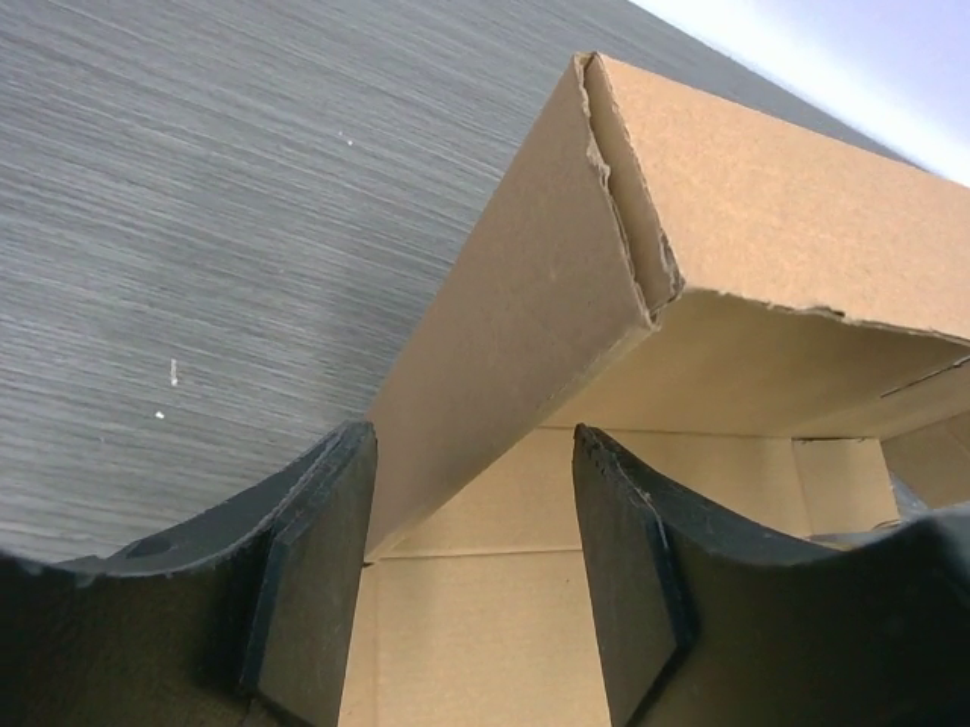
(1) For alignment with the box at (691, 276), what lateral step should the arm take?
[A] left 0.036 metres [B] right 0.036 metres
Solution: [B] right 0.036 metres
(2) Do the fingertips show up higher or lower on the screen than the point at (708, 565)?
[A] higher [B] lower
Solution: [A] higher
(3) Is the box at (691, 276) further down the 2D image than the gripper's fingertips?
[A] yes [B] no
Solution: [B] no
